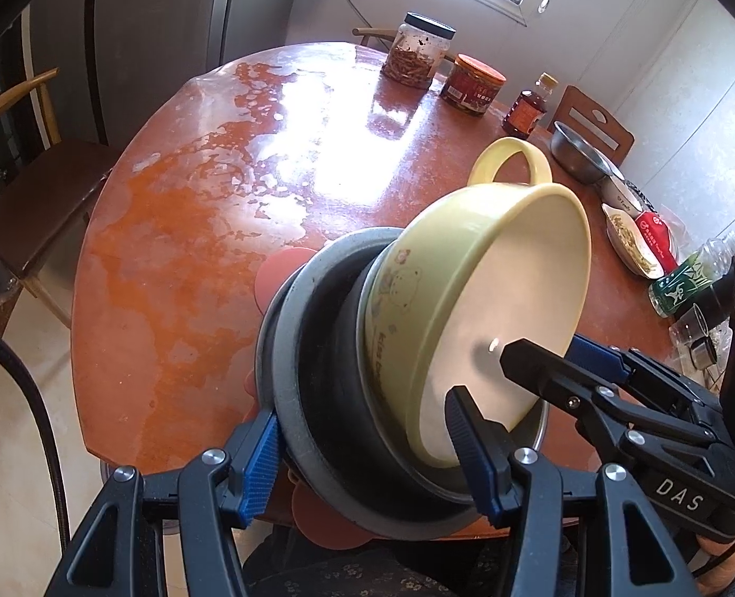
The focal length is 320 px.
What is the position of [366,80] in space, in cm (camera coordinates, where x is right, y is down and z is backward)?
(-0.3, -37.0, -45.9)

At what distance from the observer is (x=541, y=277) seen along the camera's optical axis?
0.453 feet

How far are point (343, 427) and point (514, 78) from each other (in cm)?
154.8

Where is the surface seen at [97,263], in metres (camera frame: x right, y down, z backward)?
(-0.202, -0.028, -0.179)

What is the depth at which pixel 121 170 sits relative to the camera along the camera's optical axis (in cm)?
22.5

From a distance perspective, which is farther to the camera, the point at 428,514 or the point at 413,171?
the point at 413,171

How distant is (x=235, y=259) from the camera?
8.59 inches

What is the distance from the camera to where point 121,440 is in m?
0.134

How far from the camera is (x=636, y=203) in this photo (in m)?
0.517

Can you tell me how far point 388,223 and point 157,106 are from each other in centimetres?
93.8

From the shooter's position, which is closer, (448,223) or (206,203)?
(448,223)

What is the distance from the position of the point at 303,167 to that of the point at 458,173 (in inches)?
7.68

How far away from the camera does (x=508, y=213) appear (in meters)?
0.084

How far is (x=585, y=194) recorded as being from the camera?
1.719 ft

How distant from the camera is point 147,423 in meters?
0.146

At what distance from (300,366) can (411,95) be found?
0.534 metres

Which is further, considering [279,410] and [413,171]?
[413,171]

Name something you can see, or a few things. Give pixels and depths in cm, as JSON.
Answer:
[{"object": "dark grey metal pan", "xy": [323, 394], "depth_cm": 11.3}, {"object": "loop handle", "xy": [544, 164], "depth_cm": 9.4}, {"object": "steel bowl", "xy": [581, 157], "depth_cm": 49.3}]
